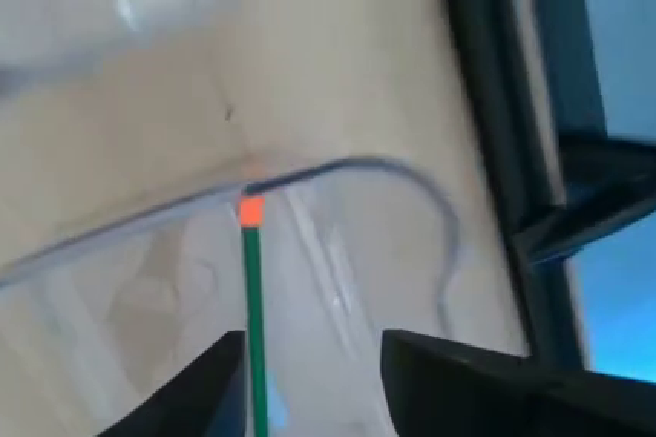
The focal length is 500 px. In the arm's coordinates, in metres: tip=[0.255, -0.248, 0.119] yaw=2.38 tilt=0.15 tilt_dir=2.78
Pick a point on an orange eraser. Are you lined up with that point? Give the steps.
Orange eraser: at (253, 204)
Where the gripper would land: (248, 229)
Offset right in the image ≈ 0.002 m
Offset up in the image ≈ 0.012 m
Image right, in the arm's axes = (cos(yaw), sin(yaw)) = (cos(2.38), sin(2.38)) = (-0.724, 0.690)
Image up, in the arm's axes = (-sin(yaw), cos(yaw)) = (-0.690, -0.724)
Move = offset right * image right + offset up * image up = 0.002 * (-0.724, 0.690) + 0.012 * (-0.690, -0.724) = (-0.010, -0.007) m
New position = tip + move = (0.255, -0.248) + (-0.010, -0.007) = (0.245, -0.255) m
Length of the move = sqrt((-0.010)^2 + (-0.007)^2) = 0.012 m
Lined up (within 0.02 m)? 0.012 < 0.02, so yes
